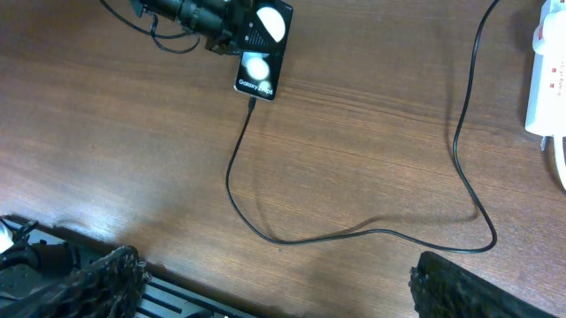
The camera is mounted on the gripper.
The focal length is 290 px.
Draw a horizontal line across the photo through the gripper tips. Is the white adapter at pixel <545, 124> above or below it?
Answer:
Above.
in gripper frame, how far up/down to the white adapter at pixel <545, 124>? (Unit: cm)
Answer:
4.0 cm down.
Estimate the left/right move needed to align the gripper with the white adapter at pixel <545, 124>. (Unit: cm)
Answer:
33.7 cm right.
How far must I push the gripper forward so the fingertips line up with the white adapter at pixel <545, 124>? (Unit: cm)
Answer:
28.0 cm.
